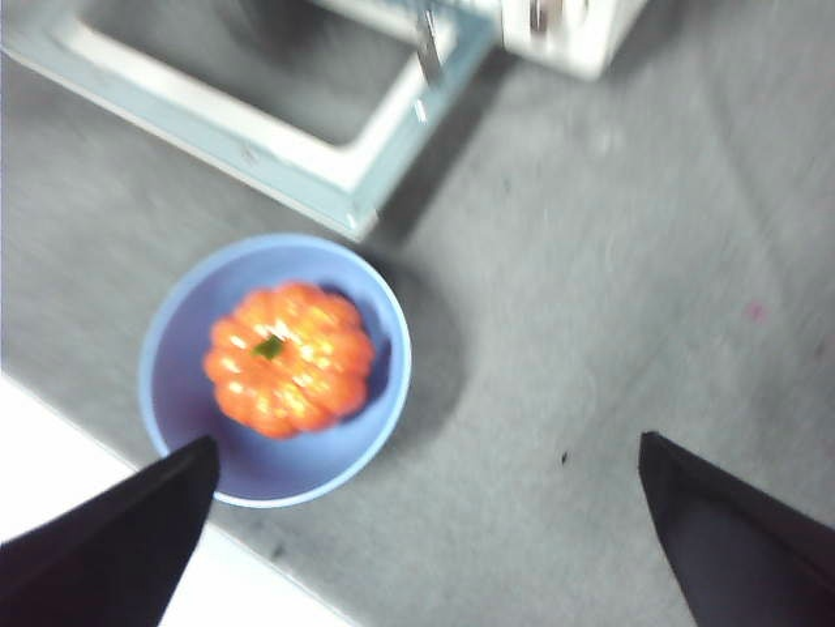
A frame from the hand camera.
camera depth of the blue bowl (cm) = 30.3
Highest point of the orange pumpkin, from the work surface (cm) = 6.0
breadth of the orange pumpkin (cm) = 7.8
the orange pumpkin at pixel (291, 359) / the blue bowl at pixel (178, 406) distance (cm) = 6.8
